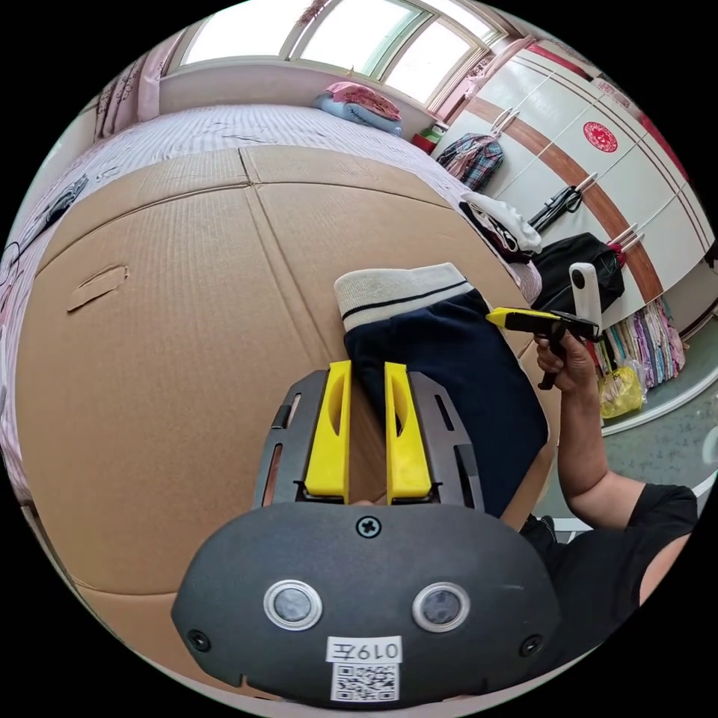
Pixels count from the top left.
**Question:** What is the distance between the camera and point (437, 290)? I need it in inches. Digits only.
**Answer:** 12.0

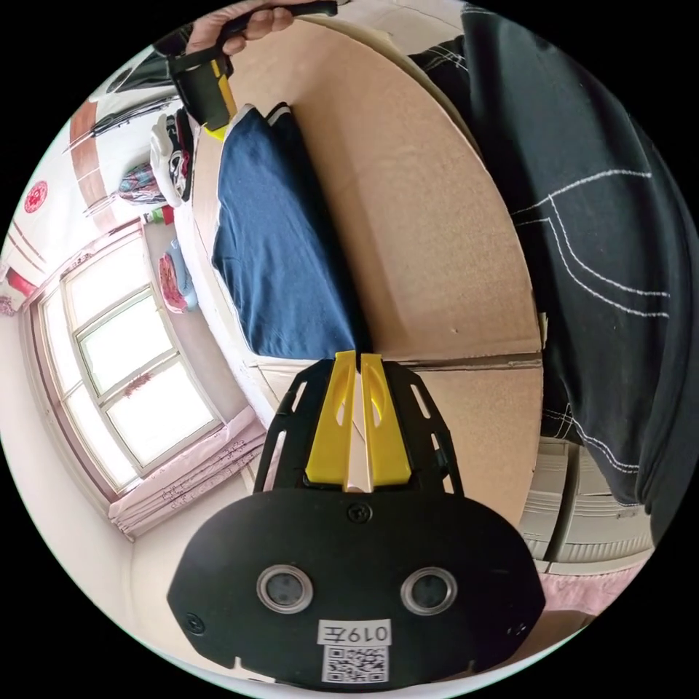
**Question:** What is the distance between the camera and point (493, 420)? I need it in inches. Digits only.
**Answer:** 7.5

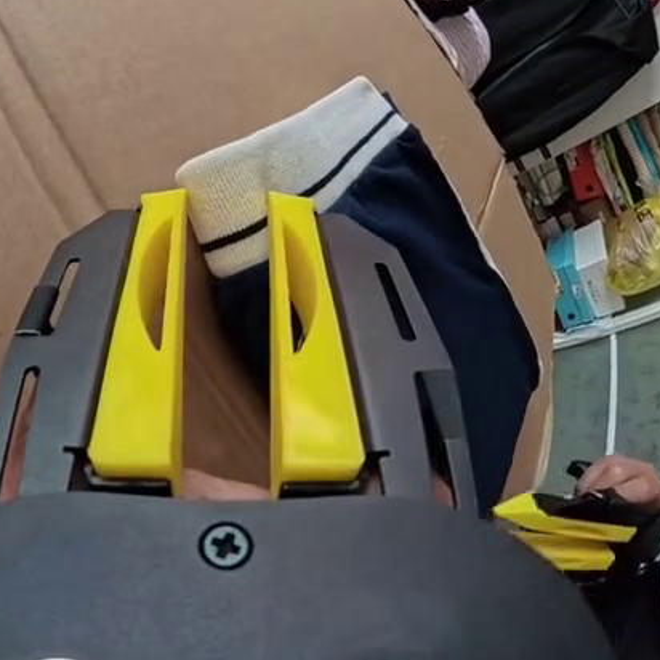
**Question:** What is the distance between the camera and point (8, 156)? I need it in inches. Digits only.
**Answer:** 6.9

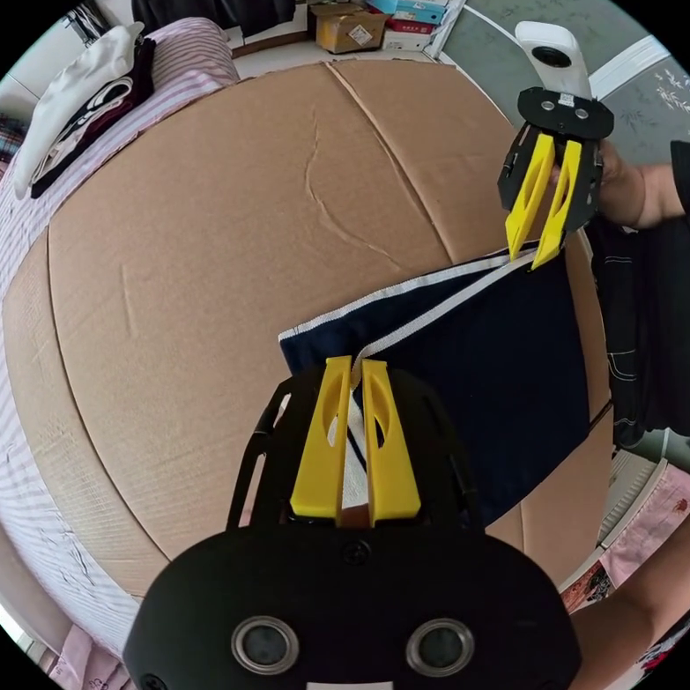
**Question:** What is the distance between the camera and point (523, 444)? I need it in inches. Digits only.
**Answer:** 10.4

